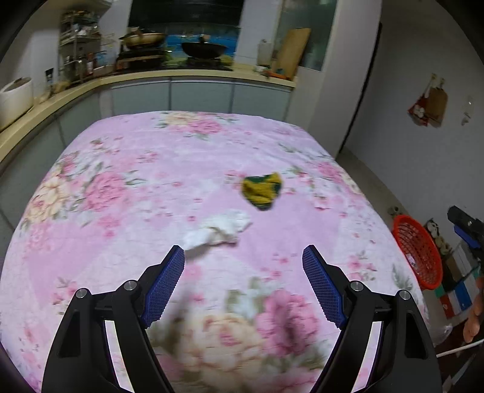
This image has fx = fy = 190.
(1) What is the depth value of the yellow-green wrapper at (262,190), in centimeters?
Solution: 24.2 cm
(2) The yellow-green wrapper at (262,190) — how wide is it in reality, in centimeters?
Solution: 5.5 cm
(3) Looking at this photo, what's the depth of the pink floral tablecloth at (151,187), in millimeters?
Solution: 245 mm
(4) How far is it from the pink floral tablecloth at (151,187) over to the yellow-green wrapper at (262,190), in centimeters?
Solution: 15.6 cm
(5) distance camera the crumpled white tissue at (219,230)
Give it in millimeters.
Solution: 216 mm
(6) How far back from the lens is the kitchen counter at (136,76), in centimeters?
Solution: 72.7 cm
